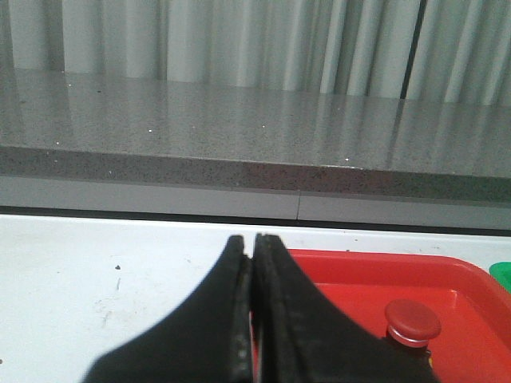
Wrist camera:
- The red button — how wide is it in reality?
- 1.4 inches
